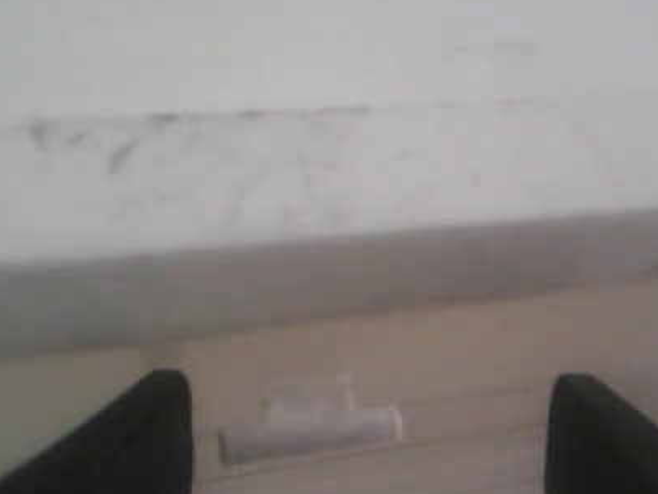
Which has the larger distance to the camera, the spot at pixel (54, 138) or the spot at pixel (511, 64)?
the spot at pixel (511, 64)
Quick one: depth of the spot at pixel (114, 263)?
8.0 cm
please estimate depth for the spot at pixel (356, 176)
8.5 cm
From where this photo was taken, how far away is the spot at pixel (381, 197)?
8.4 cm
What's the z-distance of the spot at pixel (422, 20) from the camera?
10.8 cm
